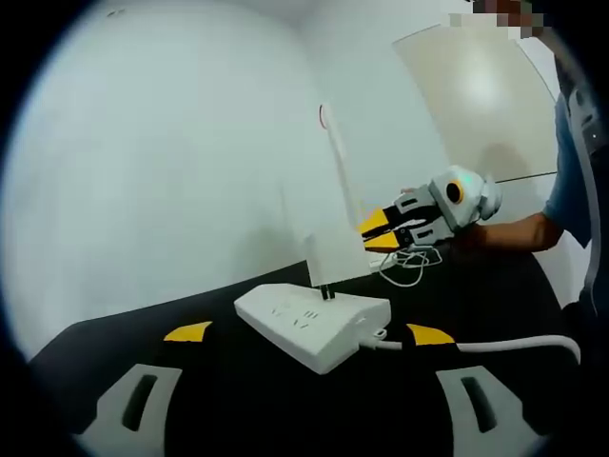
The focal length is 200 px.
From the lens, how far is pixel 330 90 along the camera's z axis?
866 mm

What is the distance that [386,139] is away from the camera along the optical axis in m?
0.730

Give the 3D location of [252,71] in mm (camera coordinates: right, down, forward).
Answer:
(-263, -755, 672)

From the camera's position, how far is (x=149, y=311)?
335 millimetres

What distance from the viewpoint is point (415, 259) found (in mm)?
401

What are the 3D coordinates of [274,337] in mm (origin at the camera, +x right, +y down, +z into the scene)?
(-34, 101, 178)

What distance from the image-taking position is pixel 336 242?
0.647ft

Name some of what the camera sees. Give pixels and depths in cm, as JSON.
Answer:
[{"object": "black table", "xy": [476, 294], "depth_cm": 16.9}, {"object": "white power strip", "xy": [312, 325], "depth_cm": 16.1}, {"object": "slim white desk lamp", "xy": [341, 169], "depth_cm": 47.5}, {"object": "white plug adapter", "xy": [322, 249], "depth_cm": 19.7}]

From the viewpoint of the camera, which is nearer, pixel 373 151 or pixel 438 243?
pixel 438 243

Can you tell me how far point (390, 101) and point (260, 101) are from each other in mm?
551

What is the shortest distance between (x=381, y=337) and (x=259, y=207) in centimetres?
57.7

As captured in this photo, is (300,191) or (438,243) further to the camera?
(300,191)

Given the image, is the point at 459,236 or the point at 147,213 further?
the point at 147,213

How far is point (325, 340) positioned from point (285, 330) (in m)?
0.046

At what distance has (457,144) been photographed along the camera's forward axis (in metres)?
0.520

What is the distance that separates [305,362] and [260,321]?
8.5cm

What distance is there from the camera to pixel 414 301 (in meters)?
0.217

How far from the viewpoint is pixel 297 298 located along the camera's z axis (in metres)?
0.232
